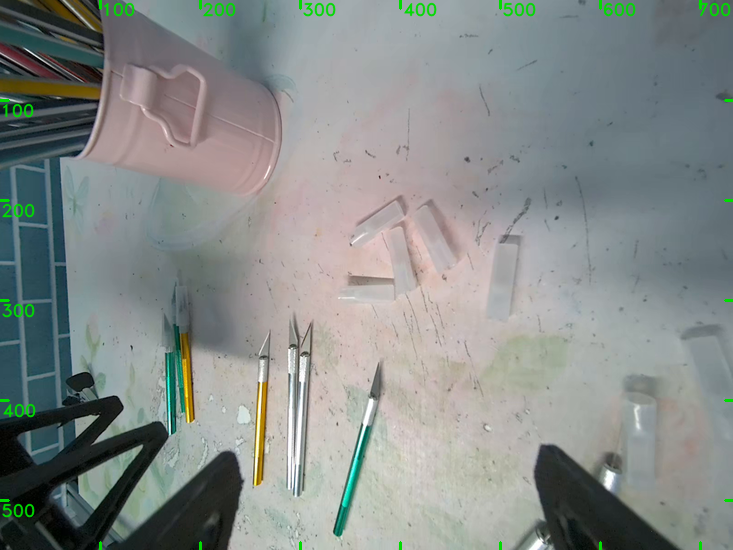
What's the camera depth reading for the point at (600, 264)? 15.0 cm
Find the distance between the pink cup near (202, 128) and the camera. 21.4 cm
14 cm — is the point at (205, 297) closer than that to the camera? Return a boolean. false
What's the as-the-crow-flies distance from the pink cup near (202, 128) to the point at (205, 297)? 17.7 cm
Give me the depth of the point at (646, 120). 14.0 cm
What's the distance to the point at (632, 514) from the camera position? 6.3 cm
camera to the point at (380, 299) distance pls 21.9 cm
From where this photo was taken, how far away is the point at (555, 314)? 16.0 cm
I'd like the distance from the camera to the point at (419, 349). 20.3 cm
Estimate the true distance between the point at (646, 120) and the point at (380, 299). 16.6 cm
